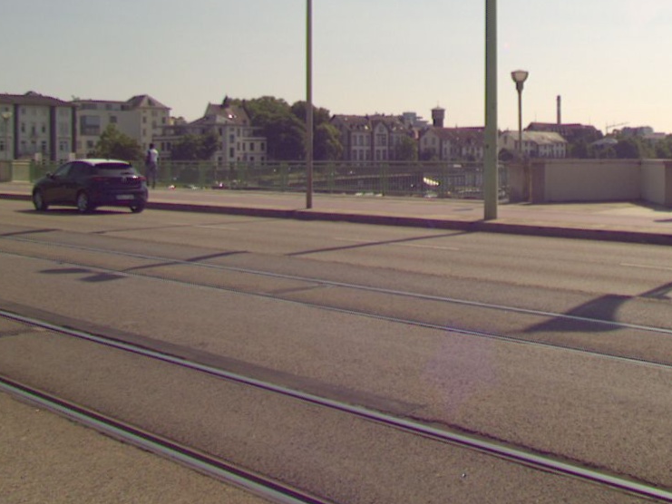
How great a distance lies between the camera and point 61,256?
13173 millimetres

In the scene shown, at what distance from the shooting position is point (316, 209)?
23.5 meters

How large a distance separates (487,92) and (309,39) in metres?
6.18

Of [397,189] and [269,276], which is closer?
[269,276]

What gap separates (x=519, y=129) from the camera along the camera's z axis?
77.6 feet

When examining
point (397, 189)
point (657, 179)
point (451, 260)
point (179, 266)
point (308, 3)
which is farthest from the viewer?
point (397, 189)

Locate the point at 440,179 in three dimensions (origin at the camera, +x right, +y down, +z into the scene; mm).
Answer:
(3063, -2016, 26059)

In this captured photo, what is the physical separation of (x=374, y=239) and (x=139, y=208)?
994cm

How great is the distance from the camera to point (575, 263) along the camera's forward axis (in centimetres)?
1240

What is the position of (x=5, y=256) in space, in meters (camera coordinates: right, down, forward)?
(-4.43, 0.01, 13.14)

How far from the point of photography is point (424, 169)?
1041 inches

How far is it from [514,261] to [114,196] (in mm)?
13804

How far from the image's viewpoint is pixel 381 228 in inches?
774

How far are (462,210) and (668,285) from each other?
1162 cm

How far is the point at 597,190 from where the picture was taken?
23.0 meters

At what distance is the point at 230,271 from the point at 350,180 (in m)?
18.2

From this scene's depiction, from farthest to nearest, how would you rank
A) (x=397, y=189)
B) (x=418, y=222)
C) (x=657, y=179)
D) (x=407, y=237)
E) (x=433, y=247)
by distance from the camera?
(x=397, y=189)
(x=657, y=179)
(x=418, y=222)
(x=407, y=237)
(x=433, y=247)

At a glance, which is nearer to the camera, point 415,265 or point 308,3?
point 415,265

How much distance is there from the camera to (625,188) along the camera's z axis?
23.0m

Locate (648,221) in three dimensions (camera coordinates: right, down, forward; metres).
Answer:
(6.25, -0.54, 17.53)

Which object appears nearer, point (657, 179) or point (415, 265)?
point (415, 265)

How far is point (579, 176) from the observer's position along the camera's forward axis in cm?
2301

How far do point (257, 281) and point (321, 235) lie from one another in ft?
25.0
